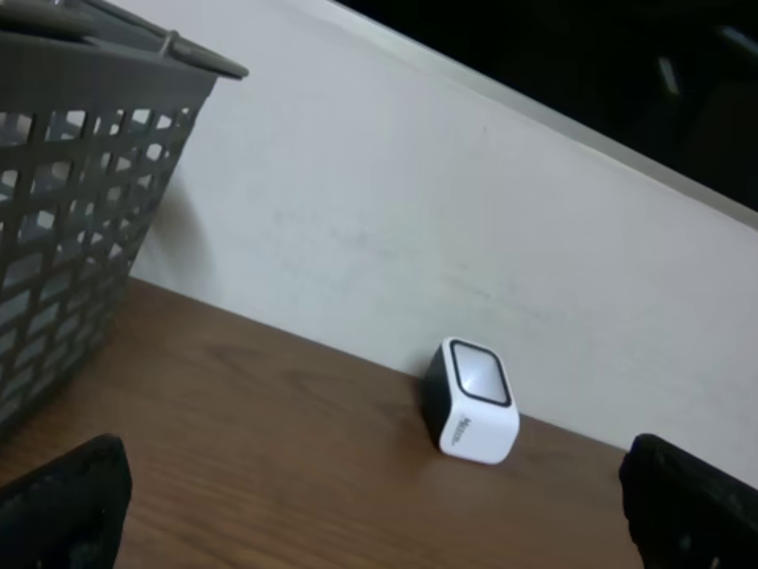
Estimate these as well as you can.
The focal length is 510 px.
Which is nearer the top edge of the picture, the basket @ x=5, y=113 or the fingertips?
The basket @ x=5, y=113.

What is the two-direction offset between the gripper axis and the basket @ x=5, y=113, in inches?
Left by 4.6 in, up by 2.0 in.

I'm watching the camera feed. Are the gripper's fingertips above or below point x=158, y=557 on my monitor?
Above.

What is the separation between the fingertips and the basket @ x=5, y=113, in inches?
Approx. 6.4 in.

